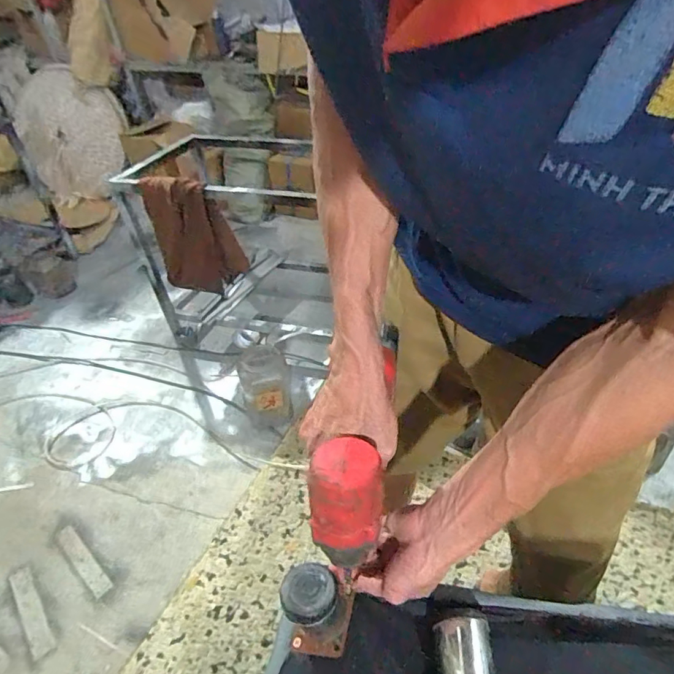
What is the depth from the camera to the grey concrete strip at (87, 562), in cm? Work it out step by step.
Opposite edges: (60, 529), (106, 595)
True span parallel to the image plane ~ 20.6 cm
Span in the image = sqrt((106 - 60)**2 + (595 - 529)**2) = 80 px
Focal length ~ 480 px
Distance from the camera = focal length * true span / span in the image = 480 * 20.6 / 80 = 123.6 cm
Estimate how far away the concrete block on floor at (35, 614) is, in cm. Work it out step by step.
Opposite edges: (18, 569), (45, 657)
True span parallel to the image plane ~ 21.8 cm
Span in the image = sqrt((45 - 18)**2 + (657 - 569)**2) = 92 px
Distance from the camera = focal length * true span / span in the image = 480 * 21.8 / 92 = 113.7 cm
